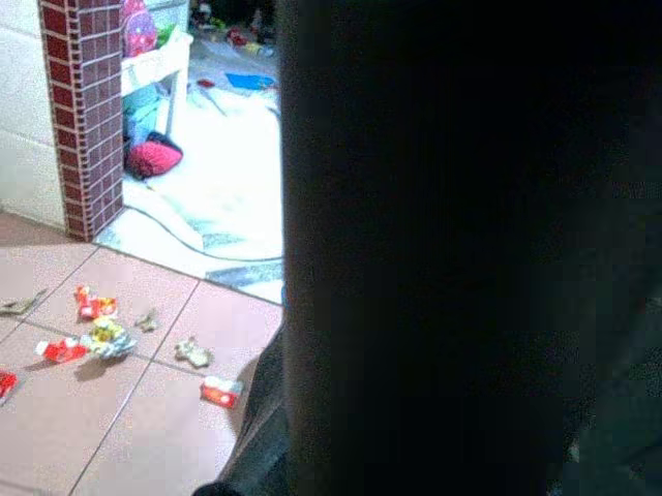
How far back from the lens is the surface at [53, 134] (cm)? 92.3 centimeters.
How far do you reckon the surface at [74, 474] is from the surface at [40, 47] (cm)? 78.2 centimeters.
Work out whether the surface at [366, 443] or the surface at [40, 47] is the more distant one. The surface at [40, 47].
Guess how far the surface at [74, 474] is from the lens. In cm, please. 70.3 centimeters.
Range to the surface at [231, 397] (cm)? 88.2 centimeters.
